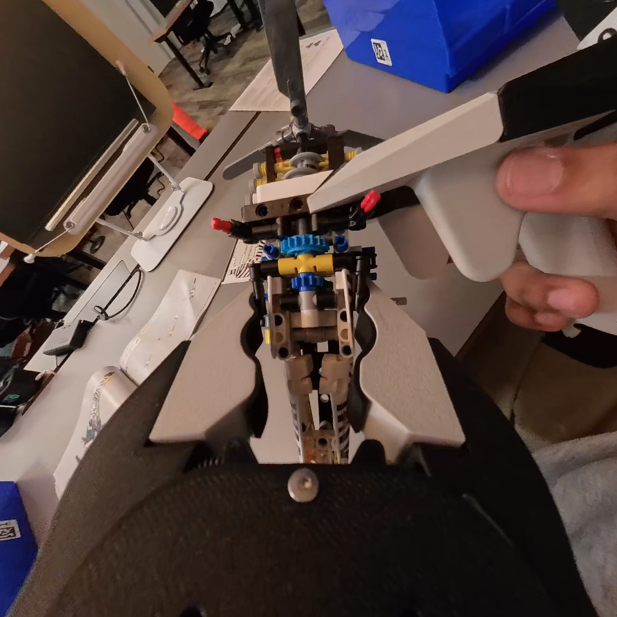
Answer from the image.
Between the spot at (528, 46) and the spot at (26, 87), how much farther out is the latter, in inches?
about 2.8 inches
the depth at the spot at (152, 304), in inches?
about 18.2 inches
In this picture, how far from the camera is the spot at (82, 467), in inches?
about 2.2 inches
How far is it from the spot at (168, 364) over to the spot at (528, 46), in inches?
about 18.0 inches
